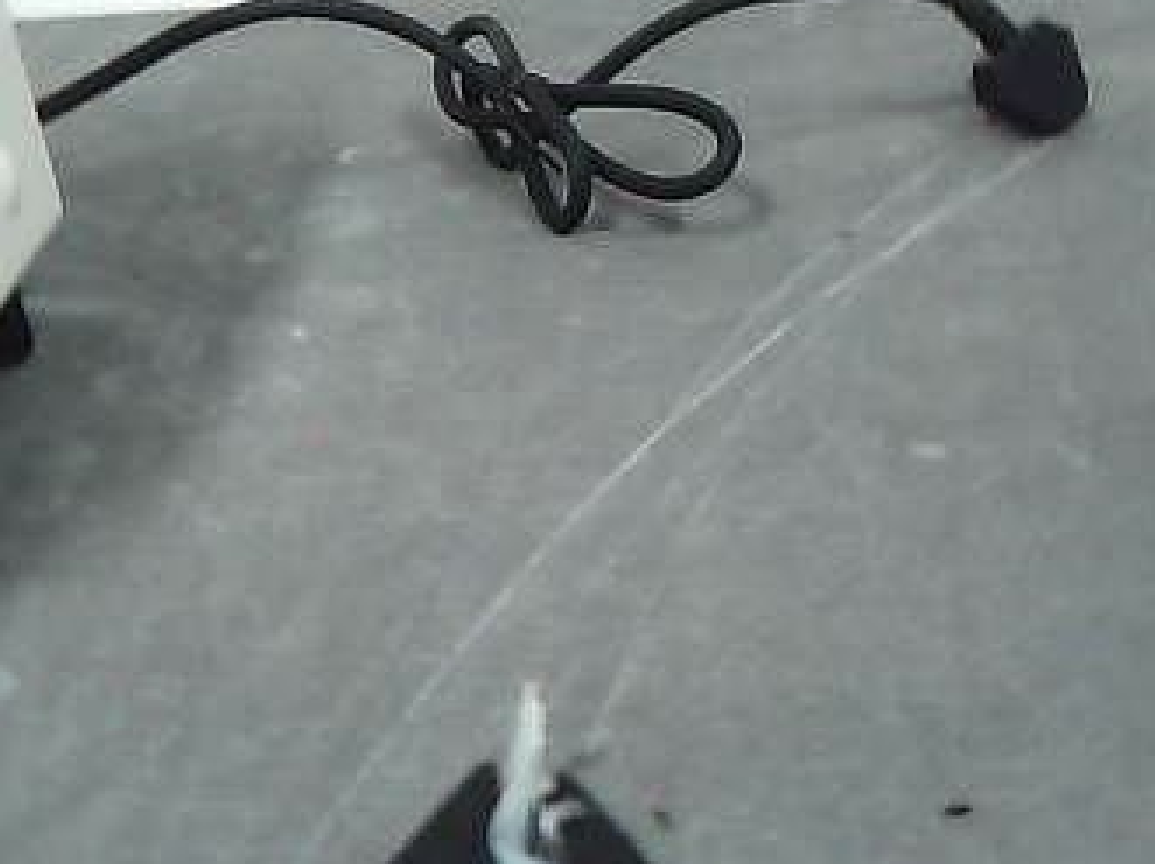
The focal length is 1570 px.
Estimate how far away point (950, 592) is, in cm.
32.9
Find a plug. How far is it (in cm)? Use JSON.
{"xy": [1030, 85], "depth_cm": 50.6}
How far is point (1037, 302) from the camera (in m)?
0.430
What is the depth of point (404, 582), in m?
0.353
